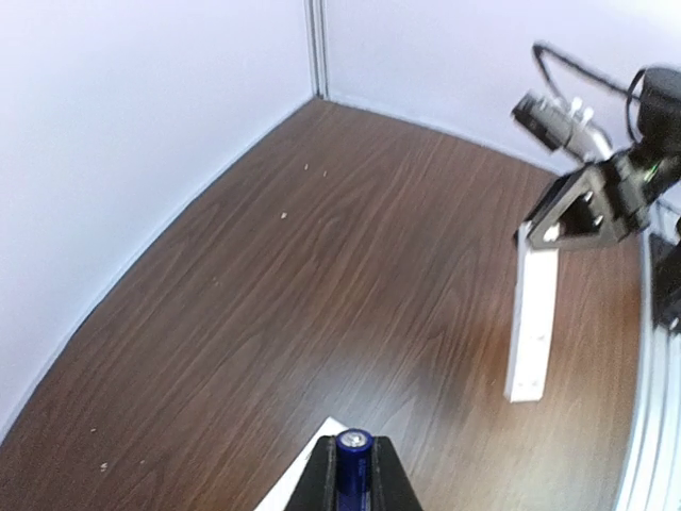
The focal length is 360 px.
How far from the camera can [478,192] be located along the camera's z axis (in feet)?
1.75

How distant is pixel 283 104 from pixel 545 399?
2.258 ft

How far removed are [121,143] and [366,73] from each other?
524mm

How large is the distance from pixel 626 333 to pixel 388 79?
2.120ft

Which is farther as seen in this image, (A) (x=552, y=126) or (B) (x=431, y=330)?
(B) (x=431, y=330)

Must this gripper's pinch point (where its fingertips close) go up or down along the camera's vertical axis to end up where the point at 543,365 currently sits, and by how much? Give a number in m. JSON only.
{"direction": "down", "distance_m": 0.031}

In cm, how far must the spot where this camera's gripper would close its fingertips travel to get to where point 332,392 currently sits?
28.1

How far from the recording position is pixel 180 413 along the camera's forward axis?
346 millimetres

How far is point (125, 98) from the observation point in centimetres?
37.9

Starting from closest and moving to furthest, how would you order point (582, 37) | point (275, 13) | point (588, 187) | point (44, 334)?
1. point (588, 187)
2. point (44, 334)
3. point (582, 37)
4. point (275, 13)

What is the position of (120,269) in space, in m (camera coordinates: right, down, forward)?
(-0.342, 0.005, 0.462)

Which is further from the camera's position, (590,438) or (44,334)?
(44,334)

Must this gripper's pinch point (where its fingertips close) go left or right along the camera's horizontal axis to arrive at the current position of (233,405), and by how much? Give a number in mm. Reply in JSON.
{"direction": "left", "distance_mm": 126}

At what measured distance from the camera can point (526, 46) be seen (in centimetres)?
48.9

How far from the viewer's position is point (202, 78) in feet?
1.59

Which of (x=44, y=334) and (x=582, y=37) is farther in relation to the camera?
(x=582, y=37)

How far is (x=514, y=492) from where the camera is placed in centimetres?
28.8

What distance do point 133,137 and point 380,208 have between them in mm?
374

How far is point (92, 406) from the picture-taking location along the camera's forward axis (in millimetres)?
344

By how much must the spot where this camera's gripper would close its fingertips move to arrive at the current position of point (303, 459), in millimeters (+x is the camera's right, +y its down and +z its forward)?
(-46, 137, 224)

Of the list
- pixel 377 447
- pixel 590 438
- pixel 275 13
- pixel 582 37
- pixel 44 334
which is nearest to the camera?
pixel 377 447

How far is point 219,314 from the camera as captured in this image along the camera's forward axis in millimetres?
418

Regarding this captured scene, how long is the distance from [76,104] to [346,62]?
0.57 metres

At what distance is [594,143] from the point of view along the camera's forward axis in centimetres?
24.0

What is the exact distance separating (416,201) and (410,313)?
0.617 ft

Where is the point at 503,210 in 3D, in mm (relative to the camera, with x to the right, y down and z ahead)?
(236, -86, 511)

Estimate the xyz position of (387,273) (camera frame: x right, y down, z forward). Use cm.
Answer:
(4.8, 0.8, 44.8)
